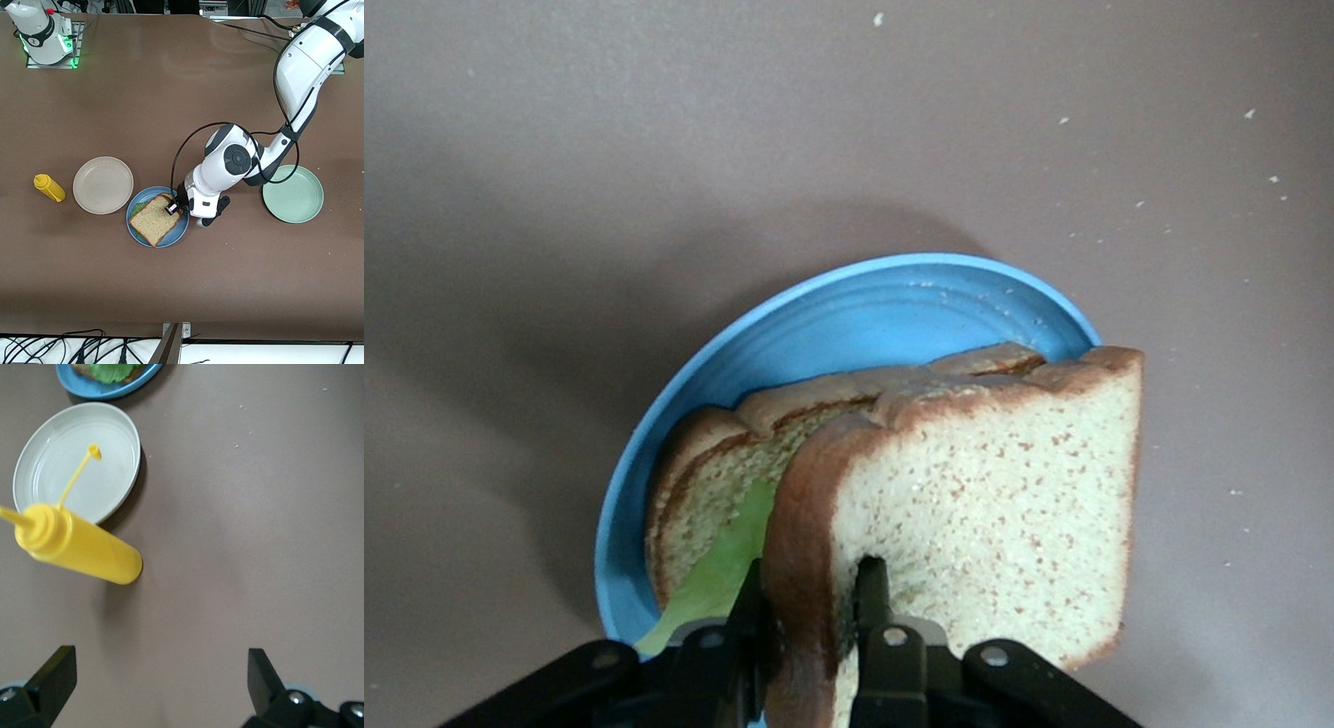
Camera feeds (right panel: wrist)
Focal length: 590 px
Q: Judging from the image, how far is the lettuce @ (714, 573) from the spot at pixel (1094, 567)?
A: 0.125 meters
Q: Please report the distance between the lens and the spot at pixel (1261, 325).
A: 0.285 meters
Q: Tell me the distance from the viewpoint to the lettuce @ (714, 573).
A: 0.167 meters
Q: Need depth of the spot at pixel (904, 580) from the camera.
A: 0.161 meters
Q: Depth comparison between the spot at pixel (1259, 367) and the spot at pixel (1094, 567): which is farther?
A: the spot at pixel (1259, 367)
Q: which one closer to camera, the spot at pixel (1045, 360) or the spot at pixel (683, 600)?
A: the spot at pixel (683, 600)
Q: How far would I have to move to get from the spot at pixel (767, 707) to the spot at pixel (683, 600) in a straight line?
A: 0.038 meters
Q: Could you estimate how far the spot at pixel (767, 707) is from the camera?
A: 0.142 meters
